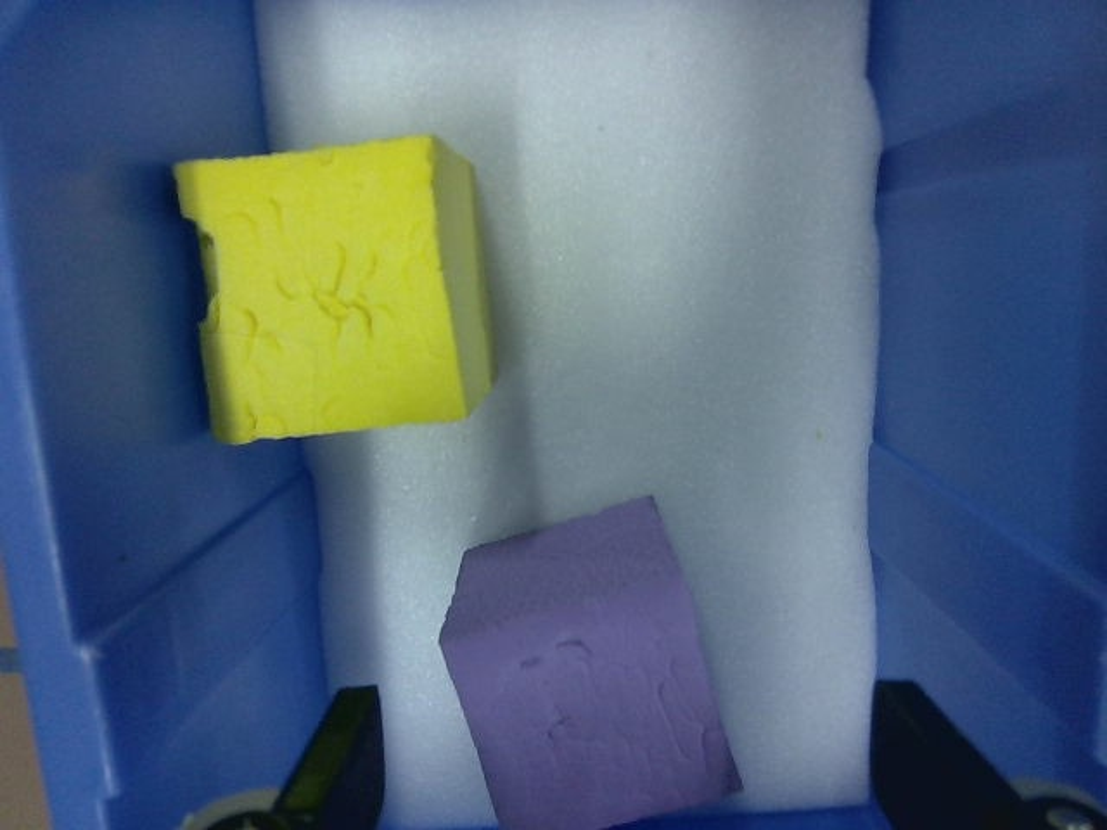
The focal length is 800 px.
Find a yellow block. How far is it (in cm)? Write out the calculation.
Position in the image: (329, 286)
Edge pixels: (322, 150), (353, 432)
Apparent span = √((353 − 322)² + (432 − 150)²) = 284 px
Real span ≈ 5.7 cm
Distance from the camera = focal length × real span / apparent span = 800 × 5.7 / 284 = 16.1 cm
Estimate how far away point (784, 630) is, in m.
0.23
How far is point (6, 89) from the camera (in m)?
0.12
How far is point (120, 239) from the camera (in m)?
0.15
